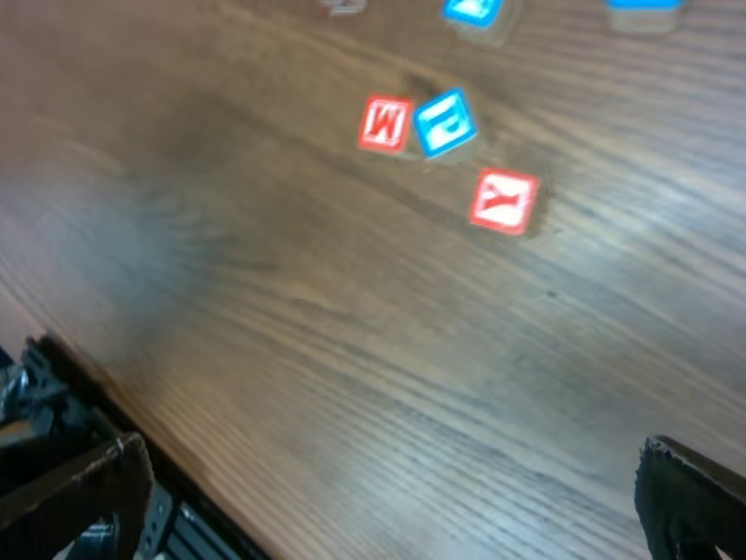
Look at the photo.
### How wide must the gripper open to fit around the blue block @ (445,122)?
0.031 metres

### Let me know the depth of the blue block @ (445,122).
0.273 metres

